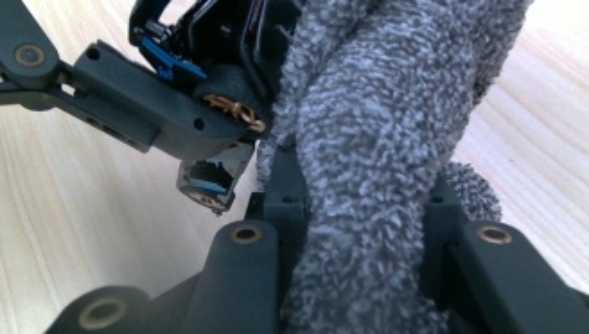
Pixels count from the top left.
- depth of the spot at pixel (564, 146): 20.9 cm
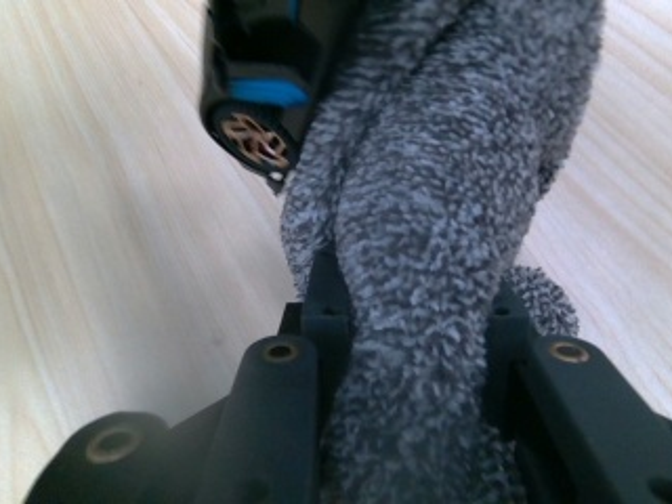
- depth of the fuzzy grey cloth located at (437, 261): 7.0 cm
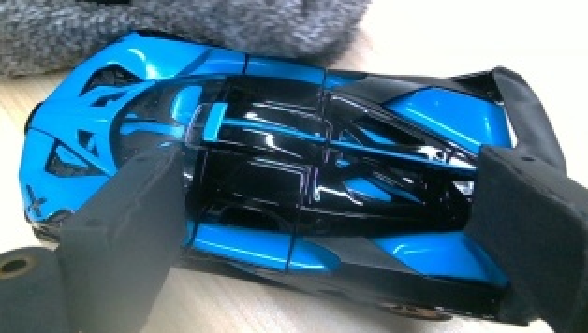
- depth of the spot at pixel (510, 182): 7.6 cm
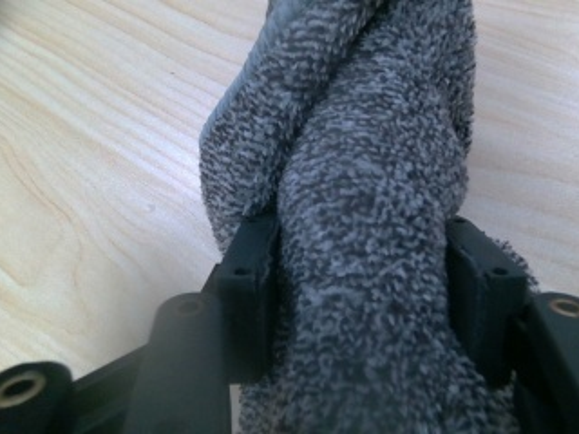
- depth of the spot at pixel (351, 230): 7.3 cm
